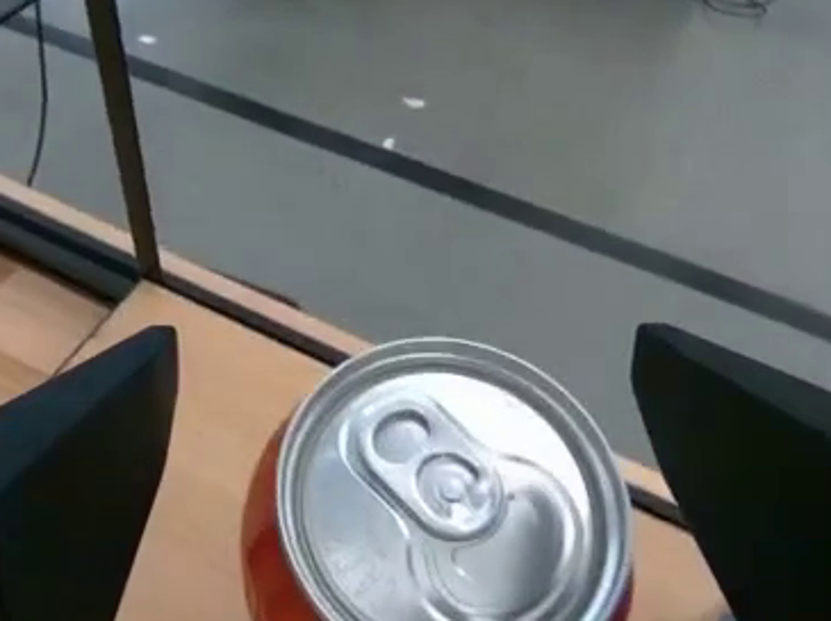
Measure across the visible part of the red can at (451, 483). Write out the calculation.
True size ≈ 5.6 cm
Edges: (278, 483), (622, 483)
Size in the image = 622 − 278 = 344 px
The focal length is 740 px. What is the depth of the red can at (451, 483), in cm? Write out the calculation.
Depth = focal length × true size / size in the image = 740 × 5.6 / 344 = 12.0 cm
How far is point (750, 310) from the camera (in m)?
1.415
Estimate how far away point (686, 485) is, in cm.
9.3
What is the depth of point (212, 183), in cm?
156.5
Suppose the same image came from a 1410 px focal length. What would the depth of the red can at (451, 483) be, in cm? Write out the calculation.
Depth = focal length × true size / size in the image = 1410 × 5.6 / 344 = 23.0 cm
